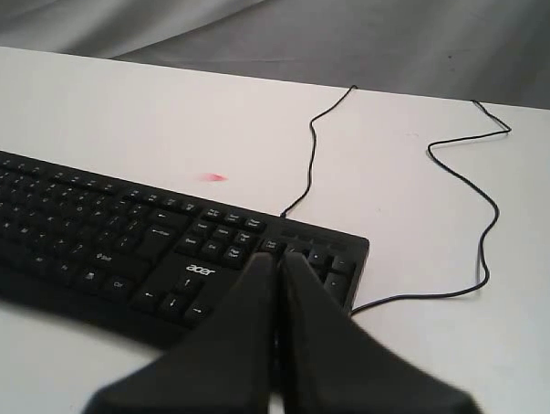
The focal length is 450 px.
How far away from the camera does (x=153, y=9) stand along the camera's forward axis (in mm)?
1229

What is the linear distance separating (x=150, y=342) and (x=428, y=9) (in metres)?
1.07

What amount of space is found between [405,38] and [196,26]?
0.57 m

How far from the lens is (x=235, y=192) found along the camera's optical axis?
0.46m

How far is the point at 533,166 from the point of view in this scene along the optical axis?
0.50 meters

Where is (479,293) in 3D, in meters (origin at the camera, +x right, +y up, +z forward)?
(0.158, -0.067, 0.356)

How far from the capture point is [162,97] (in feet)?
2.12

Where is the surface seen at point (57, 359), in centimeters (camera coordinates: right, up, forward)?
(-14.3, -10.0, 30.3)

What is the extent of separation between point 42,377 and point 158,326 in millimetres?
76

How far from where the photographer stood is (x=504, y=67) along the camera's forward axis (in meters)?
1.11

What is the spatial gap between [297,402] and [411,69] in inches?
48.85

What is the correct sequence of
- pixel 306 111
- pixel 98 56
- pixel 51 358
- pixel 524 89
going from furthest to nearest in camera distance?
pixel 98 56
pixel 524 89
pixel 306 111
pixel 51 358

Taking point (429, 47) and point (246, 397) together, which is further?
point (429, 47)

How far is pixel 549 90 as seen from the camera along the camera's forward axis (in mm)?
1112

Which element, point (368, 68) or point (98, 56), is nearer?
point (368, 68)

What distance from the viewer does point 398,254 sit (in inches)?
15.32

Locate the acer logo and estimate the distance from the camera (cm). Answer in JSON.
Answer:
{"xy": [197, 270], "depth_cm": 33.9}

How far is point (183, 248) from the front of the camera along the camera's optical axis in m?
0.35

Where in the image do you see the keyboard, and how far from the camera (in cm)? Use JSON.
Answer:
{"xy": [100, 239], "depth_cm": 36.1}
